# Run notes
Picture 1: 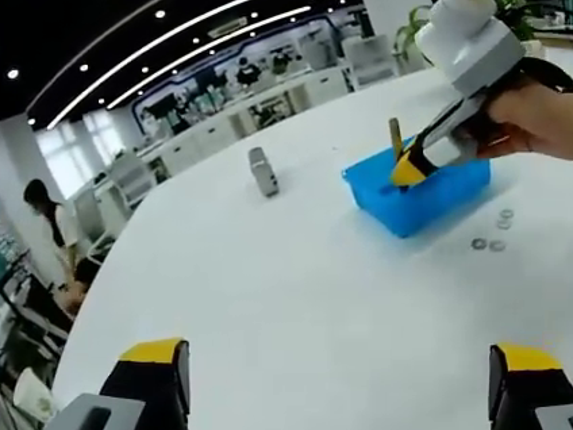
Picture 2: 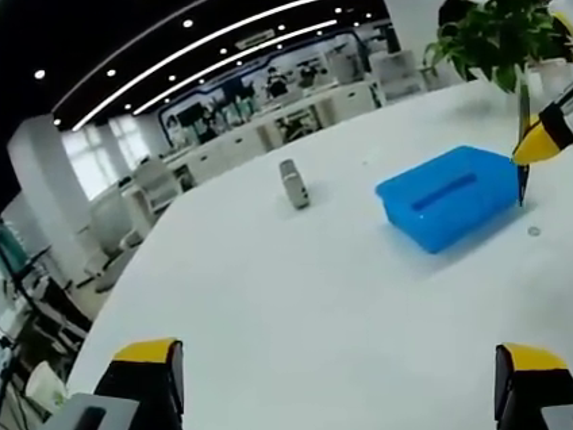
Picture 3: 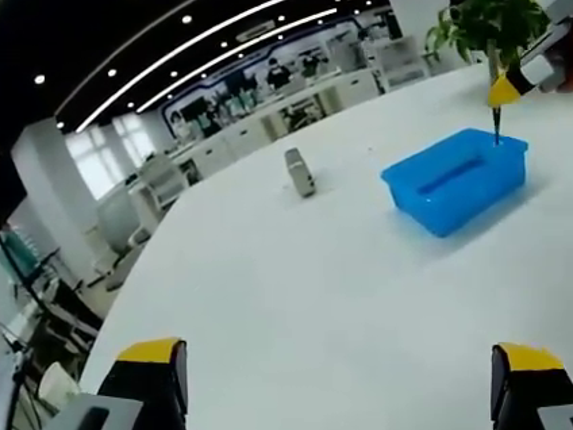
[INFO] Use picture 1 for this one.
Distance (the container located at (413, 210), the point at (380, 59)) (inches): 108.9
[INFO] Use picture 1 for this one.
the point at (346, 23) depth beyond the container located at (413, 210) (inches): 147.9
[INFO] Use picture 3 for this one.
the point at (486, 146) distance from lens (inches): 12.7
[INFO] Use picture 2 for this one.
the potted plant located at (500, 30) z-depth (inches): 15.8
